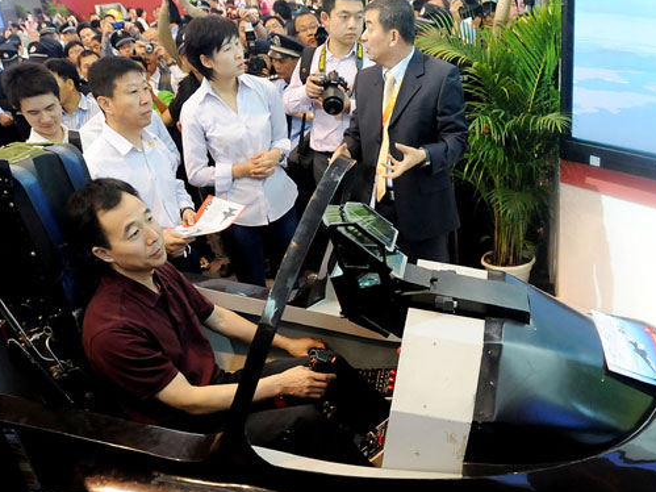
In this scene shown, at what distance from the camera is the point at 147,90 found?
98.7 inches

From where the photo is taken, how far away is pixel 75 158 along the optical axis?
1.98m

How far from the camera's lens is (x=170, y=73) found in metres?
6.03

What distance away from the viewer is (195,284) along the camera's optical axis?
7.65 feet

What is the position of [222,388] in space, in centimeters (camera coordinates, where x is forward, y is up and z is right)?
(175, -46, -34)

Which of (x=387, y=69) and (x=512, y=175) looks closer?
(x=387, y=69)

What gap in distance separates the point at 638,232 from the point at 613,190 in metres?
0.24

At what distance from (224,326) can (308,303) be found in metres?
0.35

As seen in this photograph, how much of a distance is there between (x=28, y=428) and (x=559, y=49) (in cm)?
295

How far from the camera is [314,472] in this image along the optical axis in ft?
4.47

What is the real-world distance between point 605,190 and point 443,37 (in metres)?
1.40

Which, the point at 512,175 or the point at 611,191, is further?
the point at 512,175

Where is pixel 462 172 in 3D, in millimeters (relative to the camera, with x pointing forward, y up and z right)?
(3455, 466, 857)

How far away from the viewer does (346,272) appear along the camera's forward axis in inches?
60.3

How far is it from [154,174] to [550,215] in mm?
2473

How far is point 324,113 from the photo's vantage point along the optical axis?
11.0ft

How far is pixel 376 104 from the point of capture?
8.82ft

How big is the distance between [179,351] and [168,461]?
43cm

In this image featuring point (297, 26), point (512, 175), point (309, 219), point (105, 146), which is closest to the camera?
point (309, 219)

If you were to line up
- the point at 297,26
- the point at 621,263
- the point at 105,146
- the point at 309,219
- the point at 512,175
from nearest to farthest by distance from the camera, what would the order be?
the point at 309,219 → the point at 105,146 → the point at 621,263 → the point at 512,175 → the point at 297,26

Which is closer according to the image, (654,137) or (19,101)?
(654,137)

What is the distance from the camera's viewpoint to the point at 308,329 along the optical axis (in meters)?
2.21

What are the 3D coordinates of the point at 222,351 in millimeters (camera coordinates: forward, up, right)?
(2379, -465, -462)
